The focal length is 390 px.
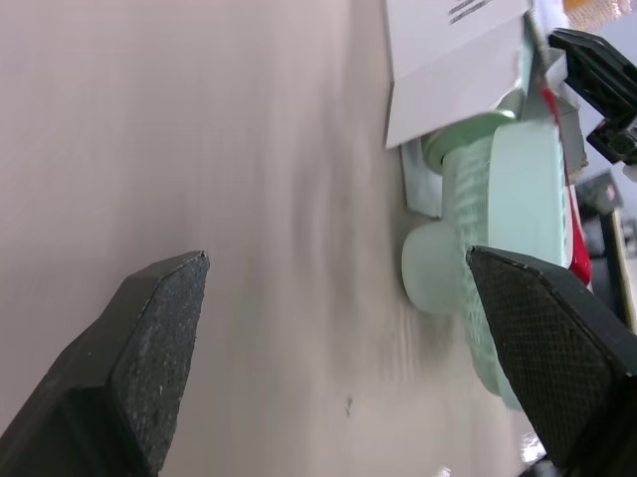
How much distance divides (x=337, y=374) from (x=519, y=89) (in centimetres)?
19.1

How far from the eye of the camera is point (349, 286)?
8.17 inches

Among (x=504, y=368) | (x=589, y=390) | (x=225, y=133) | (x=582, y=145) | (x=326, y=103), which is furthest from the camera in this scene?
(x=582, y=145)

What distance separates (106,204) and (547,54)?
0.27 metres

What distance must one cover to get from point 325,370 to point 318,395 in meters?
0.01

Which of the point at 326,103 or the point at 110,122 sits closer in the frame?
the point at 110,122

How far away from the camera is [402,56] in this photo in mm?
273

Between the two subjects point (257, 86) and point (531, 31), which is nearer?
point (257, 86)

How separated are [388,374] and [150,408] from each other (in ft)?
0.58

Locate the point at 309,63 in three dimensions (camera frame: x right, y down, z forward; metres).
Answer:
(-0.006, -0.098, 0.213)

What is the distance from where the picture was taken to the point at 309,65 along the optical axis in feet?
0.70

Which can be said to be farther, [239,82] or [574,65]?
[574,65]

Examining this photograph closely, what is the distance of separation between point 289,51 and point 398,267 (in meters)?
0.14

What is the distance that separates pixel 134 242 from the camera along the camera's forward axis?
0.13 m

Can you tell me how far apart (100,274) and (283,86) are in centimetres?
12.5

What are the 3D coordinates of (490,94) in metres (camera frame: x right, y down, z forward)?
(0.098, -0.084, 0.224)

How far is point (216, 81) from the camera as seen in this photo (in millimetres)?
163

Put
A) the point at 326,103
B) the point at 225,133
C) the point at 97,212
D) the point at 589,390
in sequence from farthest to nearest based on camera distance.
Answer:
1. the point at 326,103
2. the point at 225,133
3. the point at 97,212
4. the point at 589,390

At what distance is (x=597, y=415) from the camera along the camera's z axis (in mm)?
59

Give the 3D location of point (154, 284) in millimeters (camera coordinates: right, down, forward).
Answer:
(-30, 8, 71)

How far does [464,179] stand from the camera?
20.9cm

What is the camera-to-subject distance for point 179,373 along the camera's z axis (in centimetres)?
8.0

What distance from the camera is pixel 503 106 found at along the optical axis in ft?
0.73
